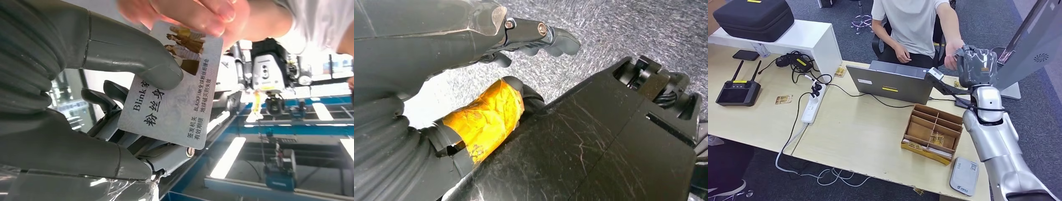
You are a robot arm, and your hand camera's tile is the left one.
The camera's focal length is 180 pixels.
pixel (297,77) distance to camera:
6 ft
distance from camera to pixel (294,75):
6 ft
